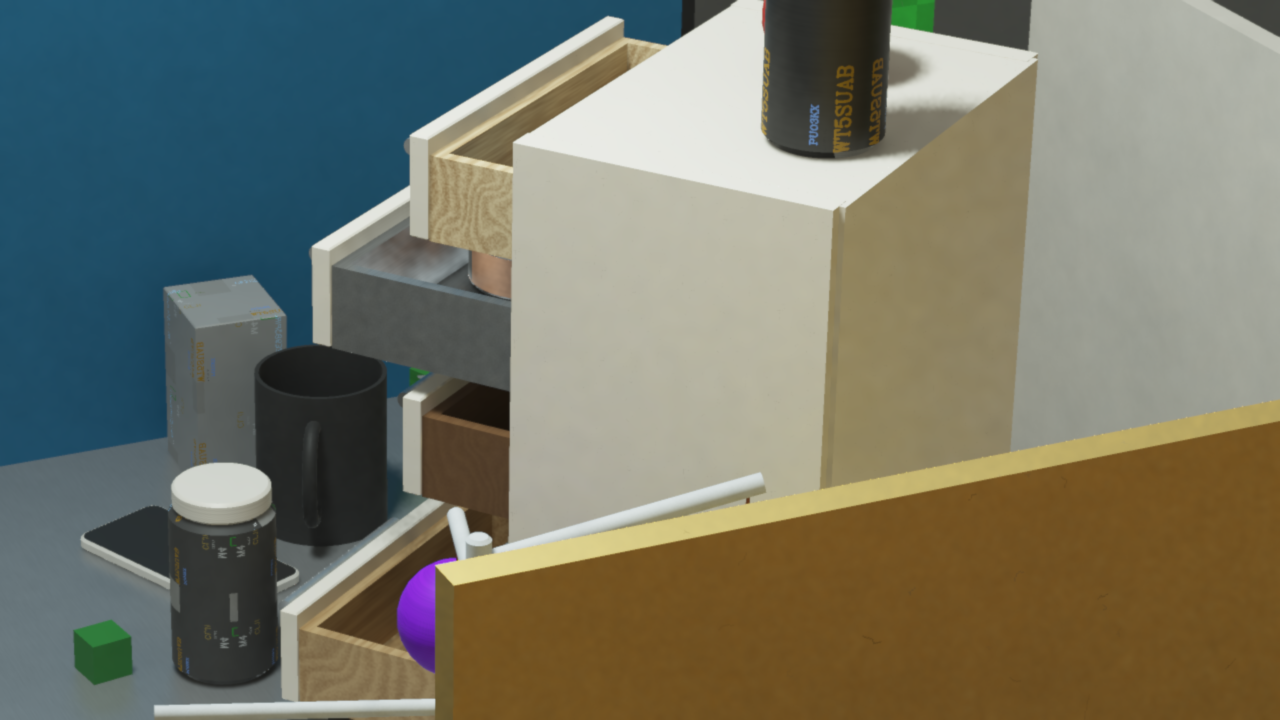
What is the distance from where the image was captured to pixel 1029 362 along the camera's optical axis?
3102 millimetres

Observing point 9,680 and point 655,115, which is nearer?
point 655,115

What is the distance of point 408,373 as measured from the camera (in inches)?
112.68

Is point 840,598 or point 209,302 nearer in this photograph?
point 840,598

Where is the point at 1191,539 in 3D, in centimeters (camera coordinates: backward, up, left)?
(-178.3, -8.4, -25.7)

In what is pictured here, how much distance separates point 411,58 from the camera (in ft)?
9.058

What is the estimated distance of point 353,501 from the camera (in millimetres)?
2633

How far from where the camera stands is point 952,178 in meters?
2.204

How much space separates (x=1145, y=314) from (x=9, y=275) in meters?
0.865

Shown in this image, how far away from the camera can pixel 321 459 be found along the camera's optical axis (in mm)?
2612

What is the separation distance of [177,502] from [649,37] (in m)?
0.616

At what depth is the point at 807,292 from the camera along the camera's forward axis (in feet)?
6.847

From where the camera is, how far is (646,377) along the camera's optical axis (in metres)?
2.157

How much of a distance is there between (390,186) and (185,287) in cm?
17.7

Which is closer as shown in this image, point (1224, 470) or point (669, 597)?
point (669, 597)

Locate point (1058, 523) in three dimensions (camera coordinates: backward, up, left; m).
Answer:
(-1.743, -0.075, -0.191)

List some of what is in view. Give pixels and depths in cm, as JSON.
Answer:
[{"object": "block", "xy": [103, 652], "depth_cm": 244.8}, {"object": "box", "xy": [216, 367], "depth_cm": 267.2}]

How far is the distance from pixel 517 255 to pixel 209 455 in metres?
0.592
